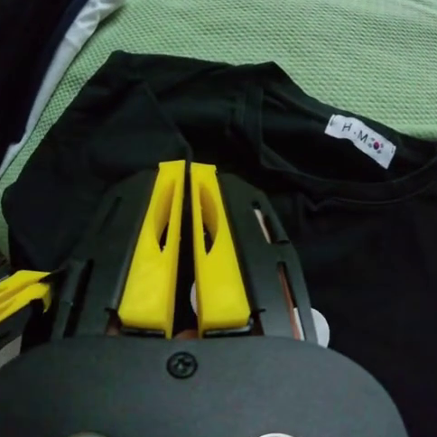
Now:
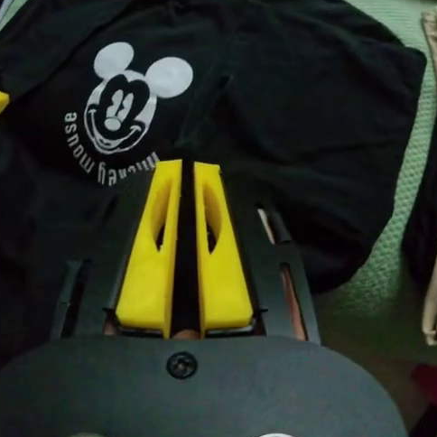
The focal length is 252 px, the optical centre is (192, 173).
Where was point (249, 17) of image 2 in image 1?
[398, 237]
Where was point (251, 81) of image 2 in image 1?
[390, 339]
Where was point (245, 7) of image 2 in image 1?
[394, 219]
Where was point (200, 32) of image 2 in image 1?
[340, 261]
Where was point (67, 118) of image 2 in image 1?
hidden
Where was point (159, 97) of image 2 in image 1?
hidden
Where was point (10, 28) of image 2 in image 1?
[45, 167]
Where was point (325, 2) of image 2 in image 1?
out of view
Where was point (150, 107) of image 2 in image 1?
hidden
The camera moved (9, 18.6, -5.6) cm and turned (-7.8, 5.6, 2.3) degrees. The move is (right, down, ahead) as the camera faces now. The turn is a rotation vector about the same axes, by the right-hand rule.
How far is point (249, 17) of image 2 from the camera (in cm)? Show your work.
Same point in image 1: (398, 237)
Lens distortion: too large to triangulate
Depth ≈ 23.4 cm
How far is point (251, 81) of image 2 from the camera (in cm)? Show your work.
Same point in image 1: (390, 339)
Lens distortion: too large to triangulate
Depth ≈ 21.9 cm
